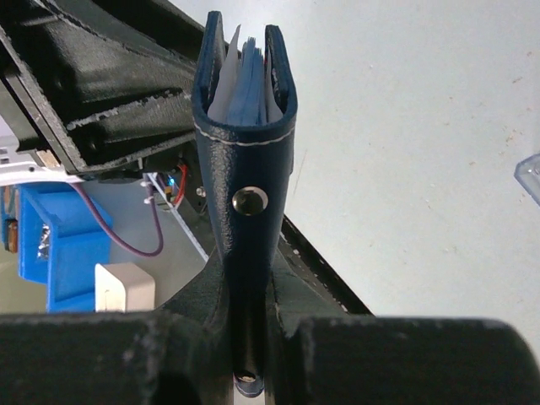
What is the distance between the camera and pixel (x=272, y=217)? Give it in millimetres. 76 mm
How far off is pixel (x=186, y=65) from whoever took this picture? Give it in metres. 0.144 m
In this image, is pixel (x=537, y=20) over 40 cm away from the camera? no
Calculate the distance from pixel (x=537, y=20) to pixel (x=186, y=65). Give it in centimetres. 24.5 cm
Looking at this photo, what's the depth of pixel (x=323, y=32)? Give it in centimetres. 34.9 cm
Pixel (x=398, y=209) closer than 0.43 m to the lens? yes
